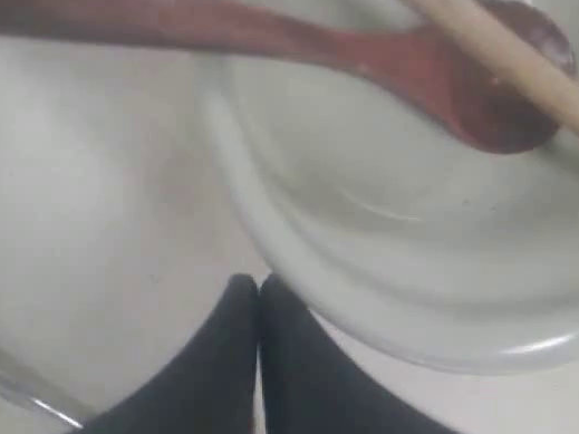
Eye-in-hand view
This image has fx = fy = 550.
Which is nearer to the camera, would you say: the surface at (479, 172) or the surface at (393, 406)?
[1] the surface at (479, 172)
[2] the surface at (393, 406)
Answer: [2] the surface at (393, 406)
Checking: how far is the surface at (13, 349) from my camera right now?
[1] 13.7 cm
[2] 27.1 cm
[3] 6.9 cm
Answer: [1] 13.7 cm
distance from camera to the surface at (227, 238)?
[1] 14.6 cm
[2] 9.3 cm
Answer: [1] 14.6 cm
